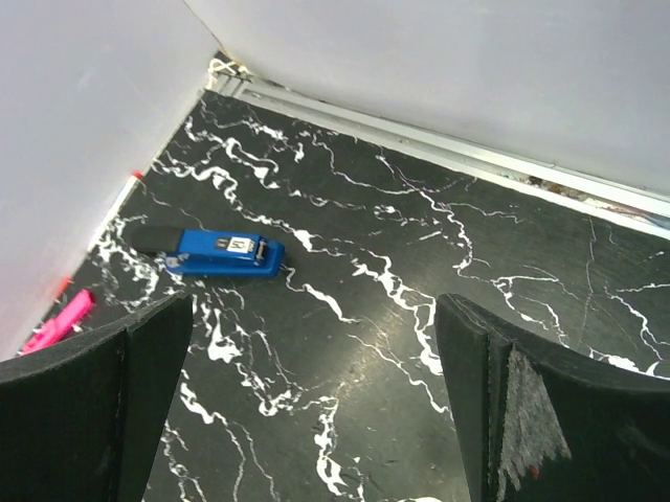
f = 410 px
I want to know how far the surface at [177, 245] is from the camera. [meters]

0.380

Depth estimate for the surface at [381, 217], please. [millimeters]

349

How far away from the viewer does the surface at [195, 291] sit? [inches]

16.5

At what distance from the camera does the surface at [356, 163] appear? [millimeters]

385

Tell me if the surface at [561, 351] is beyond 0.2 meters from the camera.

no

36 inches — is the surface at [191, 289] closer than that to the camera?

yes

